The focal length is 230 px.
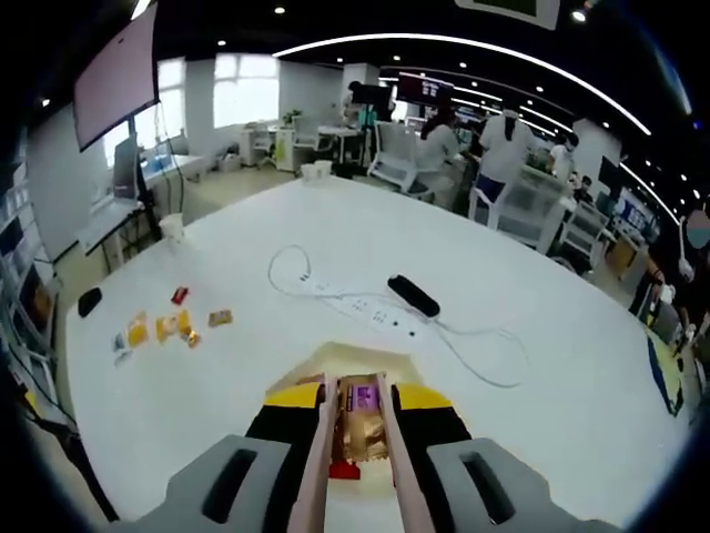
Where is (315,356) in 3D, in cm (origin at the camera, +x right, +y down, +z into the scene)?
(-5.8, 11.0, 30.1)

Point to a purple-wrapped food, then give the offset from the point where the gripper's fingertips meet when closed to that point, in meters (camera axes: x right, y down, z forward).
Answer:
[359, 396], offset (-0.011, 0.004, -0.023)

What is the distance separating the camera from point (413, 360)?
0.303m

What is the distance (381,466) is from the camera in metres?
0.204

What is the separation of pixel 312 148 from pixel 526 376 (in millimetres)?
3678

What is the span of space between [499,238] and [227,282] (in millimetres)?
818

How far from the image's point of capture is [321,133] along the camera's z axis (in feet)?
9.925

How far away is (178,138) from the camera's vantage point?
289.8 centimetres

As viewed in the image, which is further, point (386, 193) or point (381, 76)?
point (381, 76)

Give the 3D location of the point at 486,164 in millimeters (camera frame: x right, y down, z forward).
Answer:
(1143, -989, 1721)

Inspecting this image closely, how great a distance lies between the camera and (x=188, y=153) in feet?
10.577

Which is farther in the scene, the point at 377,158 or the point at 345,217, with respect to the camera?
the point at 377,158

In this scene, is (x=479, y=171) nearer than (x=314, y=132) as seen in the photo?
Yes

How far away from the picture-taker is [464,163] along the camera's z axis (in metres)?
2.095

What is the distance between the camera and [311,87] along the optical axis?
4301mm

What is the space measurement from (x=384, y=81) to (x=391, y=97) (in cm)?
304.3

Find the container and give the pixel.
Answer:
[379, 480]

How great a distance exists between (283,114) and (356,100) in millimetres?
2242

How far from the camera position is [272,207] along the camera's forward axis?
71.2 cm
